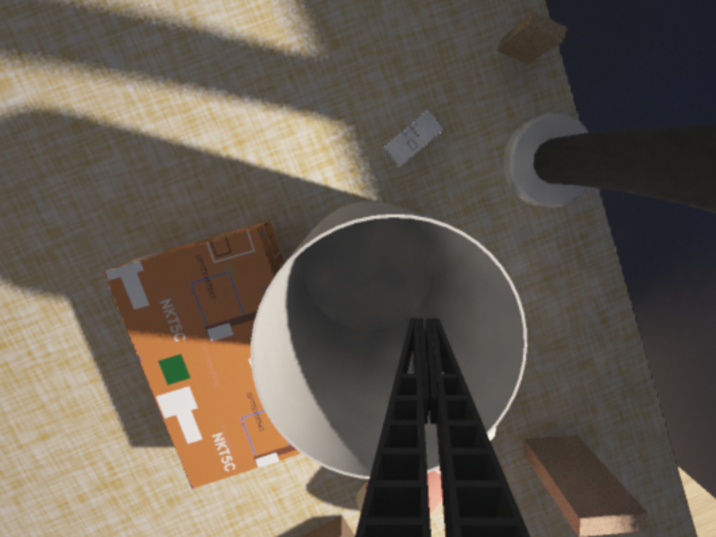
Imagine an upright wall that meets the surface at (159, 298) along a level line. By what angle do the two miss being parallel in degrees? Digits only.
90

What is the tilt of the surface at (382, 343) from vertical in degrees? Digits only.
2

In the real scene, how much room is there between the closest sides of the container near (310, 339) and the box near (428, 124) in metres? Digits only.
0.036

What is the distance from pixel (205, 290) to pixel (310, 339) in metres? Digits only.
0.096

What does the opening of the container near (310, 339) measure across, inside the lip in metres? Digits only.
0.137

